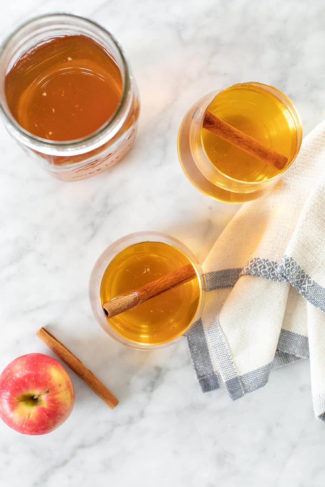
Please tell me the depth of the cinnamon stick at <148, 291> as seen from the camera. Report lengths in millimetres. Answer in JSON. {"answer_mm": 574}
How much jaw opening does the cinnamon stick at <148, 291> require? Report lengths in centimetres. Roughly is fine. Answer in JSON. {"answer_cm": 1}
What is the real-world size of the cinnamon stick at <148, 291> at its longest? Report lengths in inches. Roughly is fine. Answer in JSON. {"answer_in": 3}
